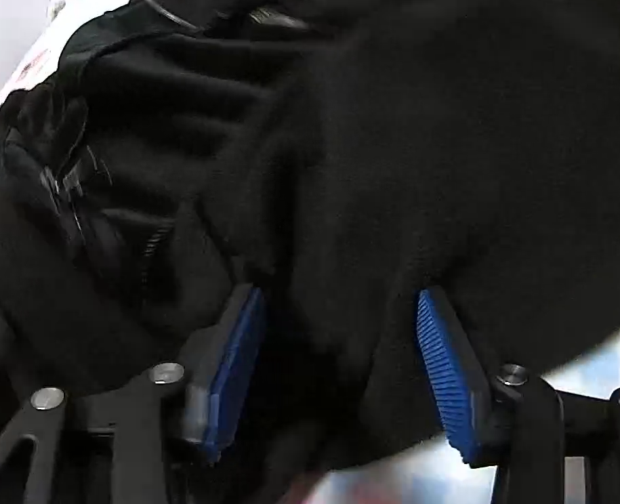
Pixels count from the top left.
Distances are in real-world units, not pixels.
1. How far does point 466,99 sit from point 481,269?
It comes to 7.0 centimetres.
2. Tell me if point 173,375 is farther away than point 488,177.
no
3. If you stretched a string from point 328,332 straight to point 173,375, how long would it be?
Straight line: 7.8 centimetres.
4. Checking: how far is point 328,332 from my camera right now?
Roughly 15.3 centimetres.
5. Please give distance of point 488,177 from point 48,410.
Approximately 15.3 centimetres.
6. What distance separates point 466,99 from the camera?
I'd estimate 15.4 centimetres.
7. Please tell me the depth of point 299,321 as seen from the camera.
Point 299,321 sits about 15.7 centimetres away.
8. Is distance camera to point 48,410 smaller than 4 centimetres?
no
